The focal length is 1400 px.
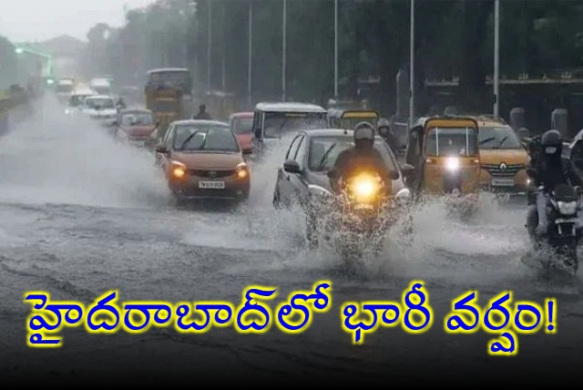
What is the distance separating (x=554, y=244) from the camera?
14391mm

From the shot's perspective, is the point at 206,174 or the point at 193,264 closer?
the point at 193,264

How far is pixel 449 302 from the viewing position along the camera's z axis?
1264cm

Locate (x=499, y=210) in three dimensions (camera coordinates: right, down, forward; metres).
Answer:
(3.73, 0.27, 25.03)

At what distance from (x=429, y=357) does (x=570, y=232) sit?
4823 millimetres

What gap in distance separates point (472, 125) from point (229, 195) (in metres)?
4.75

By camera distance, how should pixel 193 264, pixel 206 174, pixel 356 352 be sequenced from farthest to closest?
pixel 206 174
pixel 193 264
pixel 356 352

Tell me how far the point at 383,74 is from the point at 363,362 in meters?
56.7

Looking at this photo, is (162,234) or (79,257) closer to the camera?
(79,257)

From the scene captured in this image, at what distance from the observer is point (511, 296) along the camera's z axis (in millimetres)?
13031

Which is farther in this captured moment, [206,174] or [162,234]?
[206,174]

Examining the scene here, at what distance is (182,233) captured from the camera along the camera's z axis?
19.9m

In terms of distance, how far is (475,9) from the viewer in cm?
5638

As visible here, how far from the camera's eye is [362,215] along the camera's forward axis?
15438 mm

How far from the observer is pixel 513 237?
1961 cm

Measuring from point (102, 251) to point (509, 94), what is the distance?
132 feet

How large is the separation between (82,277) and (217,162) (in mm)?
10816

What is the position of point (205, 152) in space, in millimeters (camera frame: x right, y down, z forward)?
(-1592, -784, 25859)

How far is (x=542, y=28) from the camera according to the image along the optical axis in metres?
53.6

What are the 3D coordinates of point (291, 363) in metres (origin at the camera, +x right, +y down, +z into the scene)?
(0.00, 1.17, 9.73)

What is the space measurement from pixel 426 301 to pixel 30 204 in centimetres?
1375

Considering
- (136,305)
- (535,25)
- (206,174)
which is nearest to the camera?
(136,305)

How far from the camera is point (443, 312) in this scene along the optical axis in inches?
474
